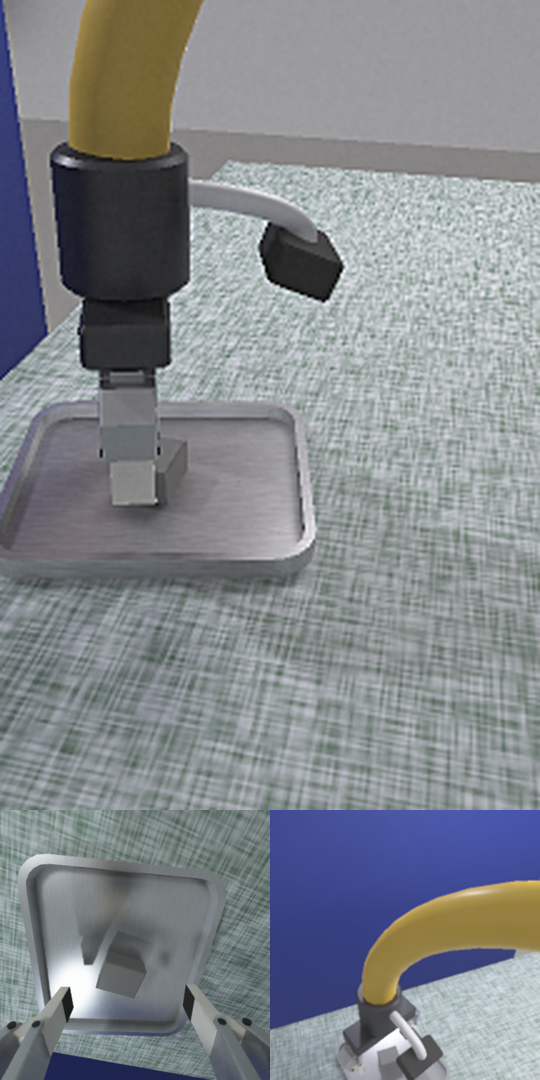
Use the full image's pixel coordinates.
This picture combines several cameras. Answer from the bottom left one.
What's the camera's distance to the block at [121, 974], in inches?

5.3in

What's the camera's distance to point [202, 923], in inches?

5.8in

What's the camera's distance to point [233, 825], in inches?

4.8in

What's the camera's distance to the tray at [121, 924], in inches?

5.6in

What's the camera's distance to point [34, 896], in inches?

4.9in

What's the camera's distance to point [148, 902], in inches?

5.4in

